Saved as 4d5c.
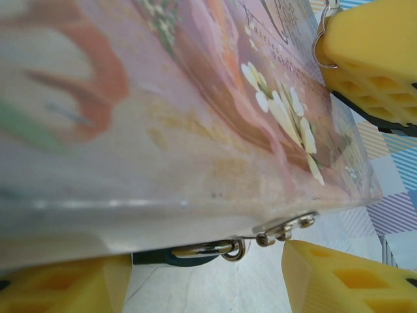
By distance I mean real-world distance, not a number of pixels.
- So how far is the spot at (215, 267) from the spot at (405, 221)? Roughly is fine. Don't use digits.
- Sixty-one centimetres.
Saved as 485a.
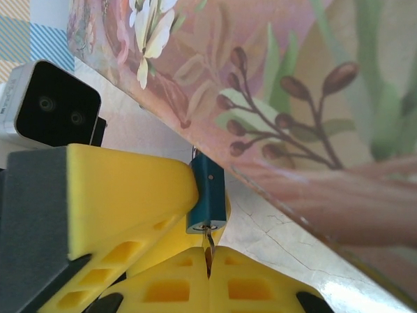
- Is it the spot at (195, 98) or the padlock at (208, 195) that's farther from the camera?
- The padlock at (208, 195).
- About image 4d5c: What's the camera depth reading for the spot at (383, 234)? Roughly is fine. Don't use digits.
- Fifty-nine centimetres.
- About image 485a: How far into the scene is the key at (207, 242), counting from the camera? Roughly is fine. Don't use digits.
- Nine centimetres.
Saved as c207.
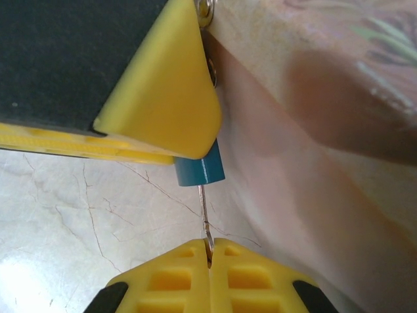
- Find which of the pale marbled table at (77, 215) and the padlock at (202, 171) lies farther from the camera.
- The pale marbled table.
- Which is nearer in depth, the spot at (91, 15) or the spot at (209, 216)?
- The spot at (91, 15).
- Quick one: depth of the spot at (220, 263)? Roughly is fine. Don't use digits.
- Seven centimetres.
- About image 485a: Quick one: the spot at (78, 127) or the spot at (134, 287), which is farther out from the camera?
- The spot at (78, 127).
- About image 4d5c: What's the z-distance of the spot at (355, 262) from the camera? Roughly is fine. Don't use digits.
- Seven centimetres.
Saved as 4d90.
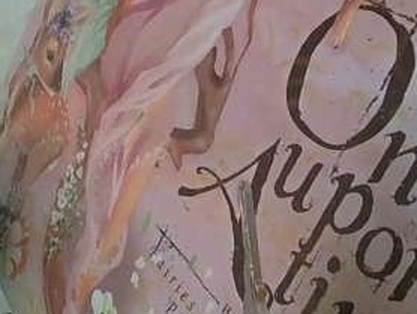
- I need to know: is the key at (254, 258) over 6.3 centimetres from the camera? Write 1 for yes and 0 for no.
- 1
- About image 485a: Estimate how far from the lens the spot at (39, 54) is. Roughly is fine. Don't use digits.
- Fifty-eight centimetres.
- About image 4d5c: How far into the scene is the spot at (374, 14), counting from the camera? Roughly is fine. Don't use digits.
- Nine centimetres.
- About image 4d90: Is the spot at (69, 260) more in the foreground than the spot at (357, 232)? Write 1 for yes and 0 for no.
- 0
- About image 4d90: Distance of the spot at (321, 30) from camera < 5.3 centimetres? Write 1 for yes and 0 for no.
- 0
